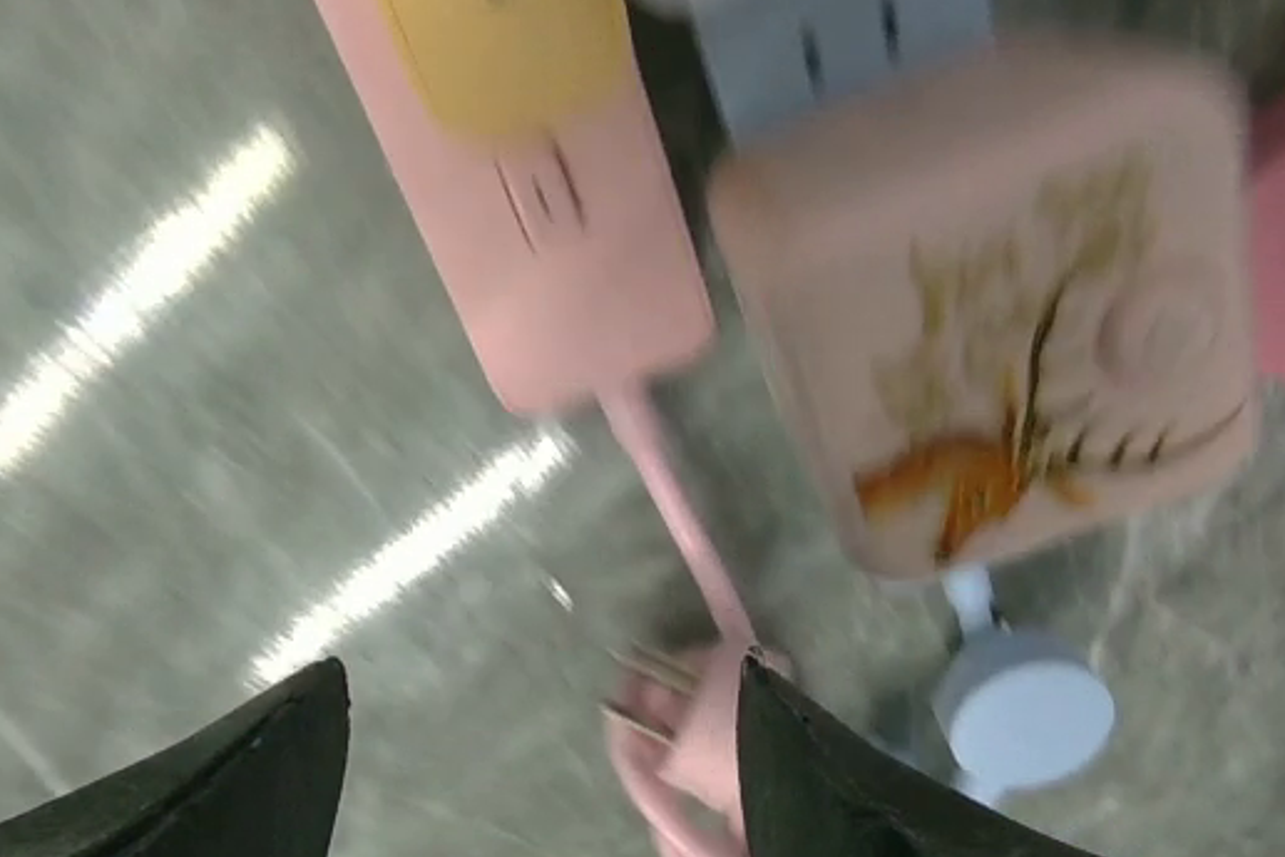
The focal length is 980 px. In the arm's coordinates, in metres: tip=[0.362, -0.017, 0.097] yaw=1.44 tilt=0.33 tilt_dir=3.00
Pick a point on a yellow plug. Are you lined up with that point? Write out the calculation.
Yellow plug: at (498, 31)
Where the gripper would land: (550, 453)
Gap right in the image ≈ -0.003 m
Gap up in the image ≈ 0.087 m
Image right, in the arm's axes = (cos(yaw), sin(yaw)) = (cos(1.44), sin(1.44)) = (0.130, 0.991)
Image up, in the arm's axes = (-sin(yaw), cos(yaw)) = (-0.991, 0.130)
Move = gap right · image right + gap up · image up = -0.003 · (0.130, 0.991) + 0.087 · (-0.991, 0.130) = (-0.087, 0.008) m
New position = tip + move = (0.362, -0.017) + (-0.087, 0.008) = (0.275, -0.009) m
Length of the move = √((-0.087)² + 0.008²) = 0.087 m
Lined up (within 0.02 m)? 0.087 ≥ 0.02, so no
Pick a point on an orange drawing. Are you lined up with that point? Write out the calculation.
Orange drawing: at (1000, 301)
Where the gripper would land: (550, 453)
Gap right in the image ≈ 0.058 m
Gap up in the image ≈ 0.060 m
Image right, in the arm's axes = (cos(yaw), sin(yaw)) = (cos(1.44), sin(1.44)) = (0.130, 0.991)
Image up, in the arm's axes = (-sin(yaw), cos(yaw)) = (-0.991, 0.130)
Move = gap right · image right + gap up · image up = 0.058 · (0.130, 0.991) + 0.060 · (-0.991, 0.130) = (-0.052, 0.065) m
New position = tip + move = (0.362, -0.017) + (-0.052, 0.065) = (0.310, 0.048) m
Length of the move = √((-0.052)² + 0.065²) = 0.083 m
Lined up (within 0.02 m)? 0.083 ≥ 0.02, so no
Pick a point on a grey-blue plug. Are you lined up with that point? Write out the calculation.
Grey-blue plug: at (1027, 714)
Where the gripper would land: (550, 453)
Gap right in the image ≈ 0.107 m
Gap up in the image ≈ -0.049 m
Image right, in the arm's axes = (cos(yaw), sin(yaw)) = (cos(1.44), sin(1.44)) = (0.130, 0.991)
Image up, in the arm's axes = (-sin(yaw), cos(yaw)) = (-0.991, 0.130)
Move = gap right · image right + gap up · image up = 0.107 · (0.130, 0.991) + (-0.049) · (-0.991, 0.130) = (0.062, 0.100) m
New position = tip + move = (0.362, -0.017) + (0.062, 0.100) = (0.424, 0.083) m
Length of the move = √(0.062² + 0.100²) = 0.118 m
Lined up (within 0.02 m)? 0.118 ≥ 0.02, so no
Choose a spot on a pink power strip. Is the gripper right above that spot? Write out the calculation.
Pink power strip: at (548, 212)
Where the gripper would land: (550, 453)
Gap right in the image ≈ 0.001 m
Gap up in the image ≈ 0.059 m
Image right, in the arm's axes = (cos(yaw), sin(yaw)) = (cos(1.44), sin(1.44)) = (0.130, 0.991)
Image up, in the arm's axes = (-sin(yaw), cos(yaw)) = (-0.991, 0.130)
Move = gap right · image right + gap up · image up = 0.001 · (0.130, 0.991) + 0.059 · (-0.991, 0.130) = (-0.058, 0.009) m
New position = tip + move = (0.362, -0.017) + (-0.058, 0.009) = (0.304, -0.008) m
Length of the move = √((-0.058)² + 0.009²) = 0.059 m
Lined up (within 0.02 m)? 0.059 ≥ 0.02, so no
